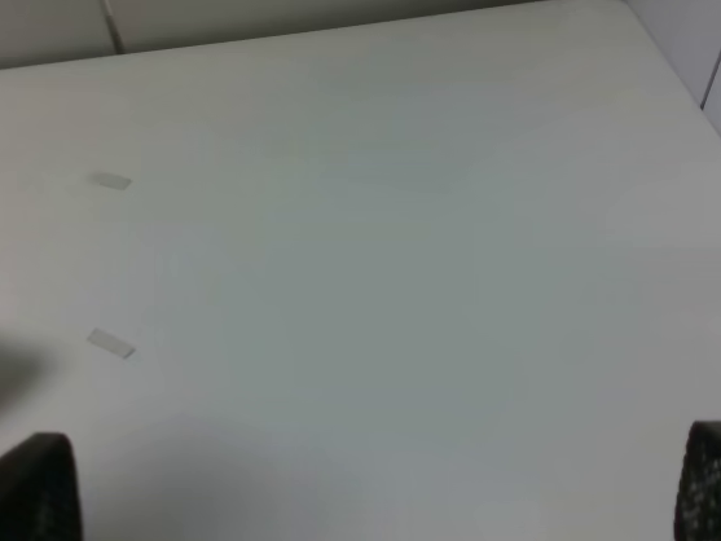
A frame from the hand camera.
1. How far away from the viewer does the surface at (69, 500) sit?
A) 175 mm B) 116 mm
B) 116 mm
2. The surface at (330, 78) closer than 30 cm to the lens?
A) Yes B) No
B) No
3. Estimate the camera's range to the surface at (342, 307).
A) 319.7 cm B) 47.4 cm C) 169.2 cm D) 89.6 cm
B) 47.4 cm
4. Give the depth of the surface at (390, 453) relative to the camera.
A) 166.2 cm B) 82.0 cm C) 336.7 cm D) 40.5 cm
D) 40.5 cm
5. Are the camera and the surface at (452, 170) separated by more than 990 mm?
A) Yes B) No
B) No
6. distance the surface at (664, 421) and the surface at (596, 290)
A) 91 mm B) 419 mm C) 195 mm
A) 91 mm
